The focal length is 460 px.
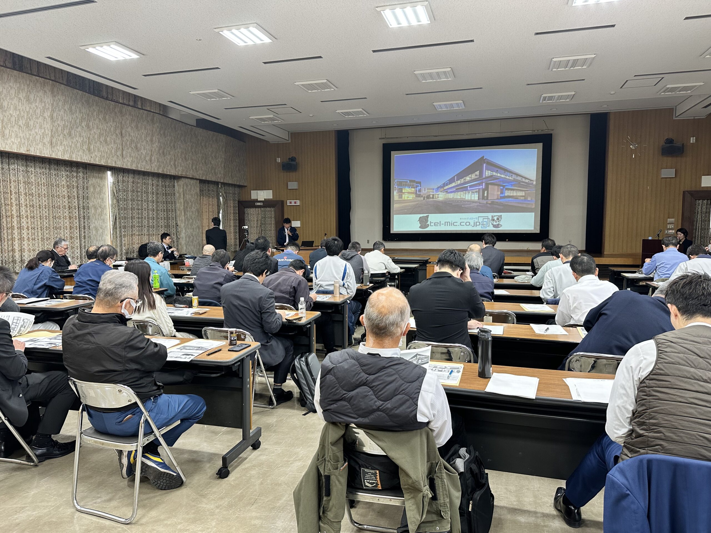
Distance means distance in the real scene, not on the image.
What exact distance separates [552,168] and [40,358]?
1127cm

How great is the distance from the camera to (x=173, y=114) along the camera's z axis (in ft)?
33.4

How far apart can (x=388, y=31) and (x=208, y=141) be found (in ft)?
24.1

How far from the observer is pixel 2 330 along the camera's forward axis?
260 cm

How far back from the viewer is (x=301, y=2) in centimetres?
470

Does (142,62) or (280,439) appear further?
(142,62)

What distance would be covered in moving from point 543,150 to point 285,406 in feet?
32.3

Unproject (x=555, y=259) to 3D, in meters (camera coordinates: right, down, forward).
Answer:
(3.00, -0.11, 6.95)

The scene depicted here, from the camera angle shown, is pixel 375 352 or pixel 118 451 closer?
pixel 375 352

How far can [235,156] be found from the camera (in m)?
12.9

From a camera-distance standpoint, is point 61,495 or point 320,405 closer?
point 320,405

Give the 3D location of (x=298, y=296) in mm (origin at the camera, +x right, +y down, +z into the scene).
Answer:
(-592, 313, 4848)

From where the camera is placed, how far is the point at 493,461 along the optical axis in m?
2.56

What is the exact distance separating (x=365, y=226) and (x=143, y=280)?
9.68m

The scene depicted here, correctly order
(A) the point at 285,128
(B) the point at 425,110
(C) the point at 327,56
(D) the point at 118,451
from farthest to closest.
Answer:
1. (A) the point at 285,128
2. (B) the point at 425,110
3. (C) the point at 327,56
4. (D) the point at 118,451

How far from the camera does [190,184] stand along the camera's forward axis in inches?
437

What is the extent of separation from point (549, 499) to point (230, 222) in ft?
38.1

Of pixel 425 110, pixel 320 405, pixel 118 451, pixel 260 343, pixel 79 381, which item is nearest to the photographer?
pixel 320 405

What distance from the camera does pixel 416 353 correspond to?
9.12 ft

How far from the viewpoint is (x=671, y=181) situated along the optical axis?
10812mm

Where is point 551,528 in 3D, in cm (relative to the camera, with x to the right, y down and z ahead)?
(103, 137, 242)

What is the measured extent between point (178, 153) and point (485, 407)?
9962 mm

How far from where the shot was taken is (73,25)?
517 centimetres
